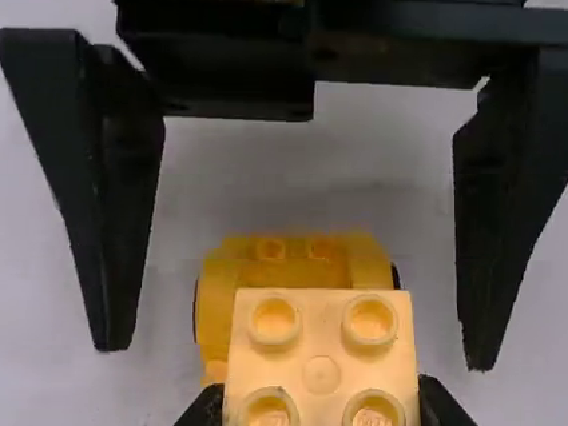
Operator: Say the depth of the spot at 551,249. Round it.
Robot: 18 cm
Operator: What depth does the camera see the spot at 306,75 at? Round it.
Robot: 15 cm
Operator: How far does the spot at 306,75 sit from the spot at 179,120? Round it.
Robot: 9 cm
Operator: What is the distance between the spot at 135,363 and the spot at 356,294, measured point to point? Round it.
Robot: 10 cm
